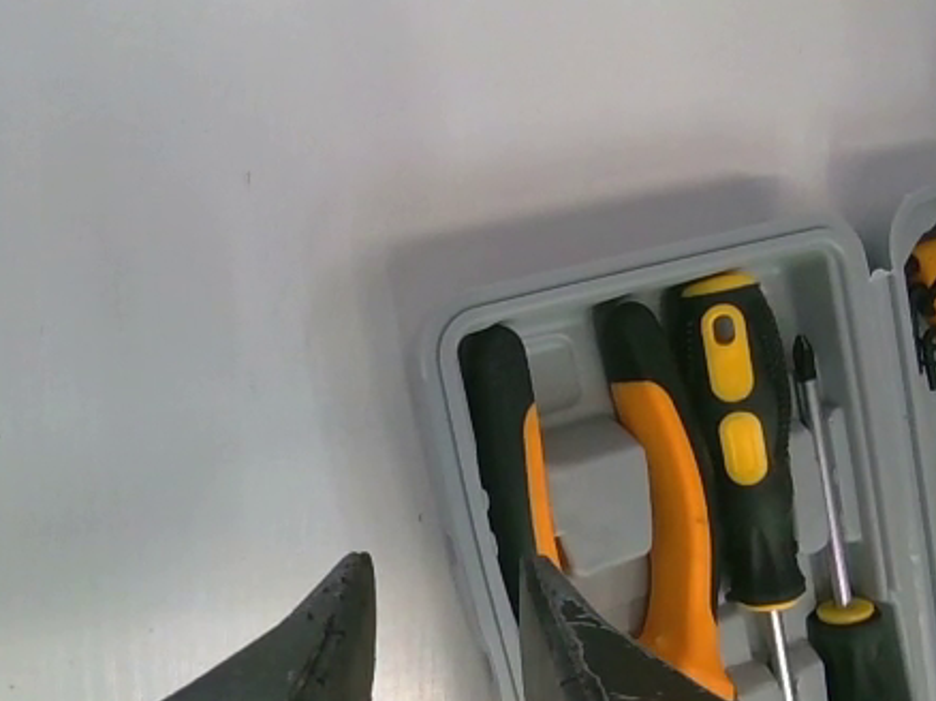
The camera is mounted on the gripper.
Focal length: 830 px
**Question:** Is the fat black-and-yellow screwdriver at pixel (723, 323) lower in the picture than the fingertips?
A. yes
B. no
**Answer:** B. no

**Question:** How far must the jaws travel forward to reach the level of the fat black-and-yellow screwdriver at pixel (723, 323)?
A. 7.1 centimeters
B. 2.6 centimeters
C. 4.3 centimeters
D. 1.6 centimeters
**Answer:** A. 7.1 centimeters

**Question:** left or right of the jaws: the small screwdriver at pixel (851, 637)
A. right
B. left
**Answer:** A. right

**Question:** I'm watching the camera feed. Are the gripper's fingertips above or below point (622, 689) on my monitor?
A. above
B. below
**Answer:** A. above

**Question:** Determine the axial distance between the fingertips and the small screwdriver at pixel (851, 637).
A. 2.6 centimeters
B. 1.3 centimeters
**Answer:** A. 2.6 centimeters

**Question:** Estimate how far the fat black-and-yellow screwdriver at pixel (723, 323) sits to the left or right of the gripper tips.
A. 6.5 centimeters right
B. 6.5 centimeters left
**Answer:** A. 6.5 centimeters right

